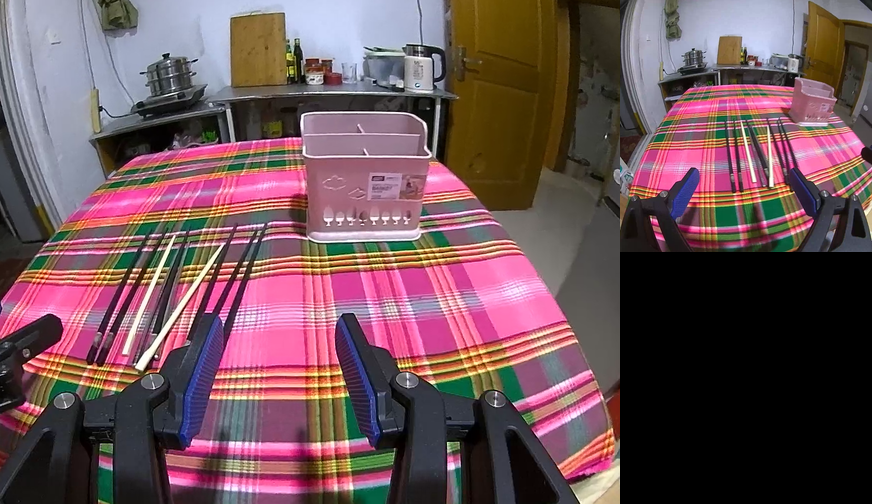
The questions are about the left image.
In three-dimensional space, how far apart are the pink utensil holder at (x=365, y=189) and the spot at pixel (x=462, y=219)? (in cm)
Around 17.2 centimeters.

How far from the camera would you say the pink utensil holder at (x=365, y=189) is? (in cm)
Around 34.2 centimeters.

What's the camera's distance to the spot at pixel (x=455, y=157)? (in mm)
Around 1534 millimeters.

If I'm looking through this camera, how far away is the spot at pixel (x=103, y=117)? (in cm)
Around 124.8 centimeters.

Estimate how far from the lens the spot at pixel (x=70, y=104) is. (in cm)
Around 99.6 centimeters.

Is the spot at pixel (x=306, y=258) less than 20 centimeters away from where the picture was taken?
No.

